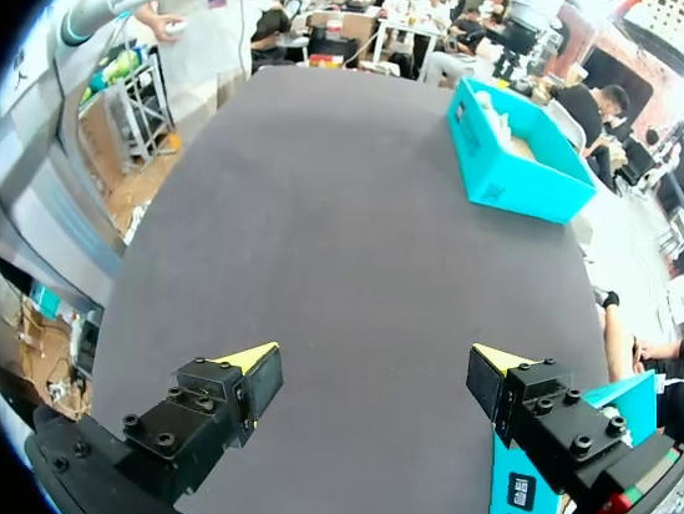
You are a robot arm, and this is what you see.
How far from the camera would you say the surface at (280,223) is?
(1) 25cm
(2) 15cm
(3) 42cm
(4) 71cm
(3)

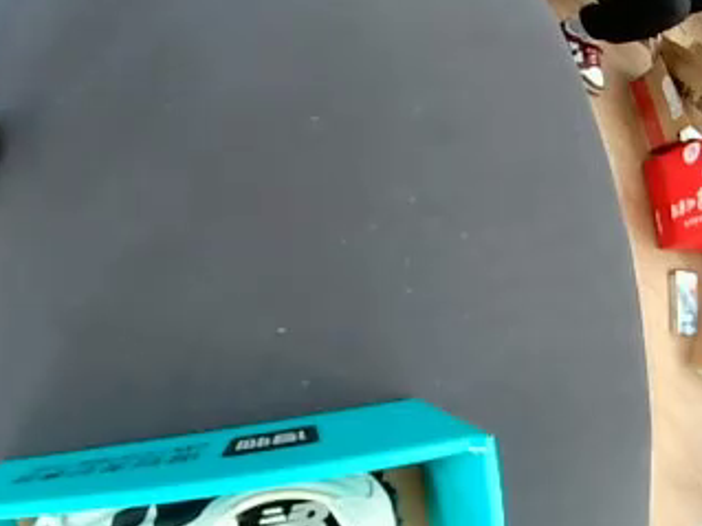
How far from the camera would you say the surface at (577,522) is?
(1) 54cm
(2) 34cm
(3) 21cm
(2)

